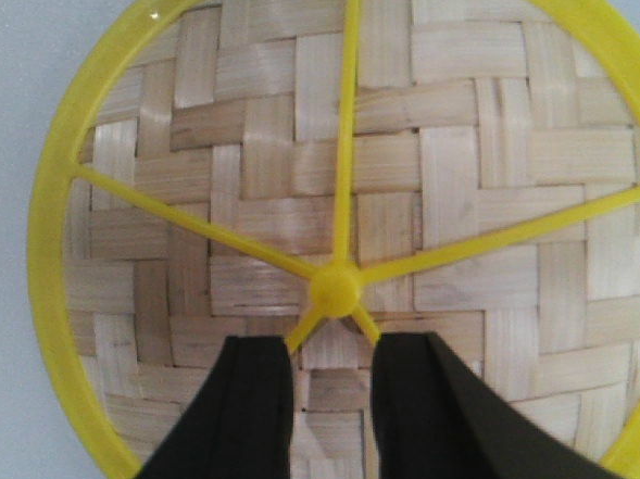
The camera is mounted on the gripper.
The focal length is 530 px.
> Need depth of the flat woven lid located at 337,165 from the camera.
5.9 inches
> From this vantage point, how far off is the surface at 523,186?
6.0 inches
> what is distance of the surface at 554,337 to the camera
6.1 inches
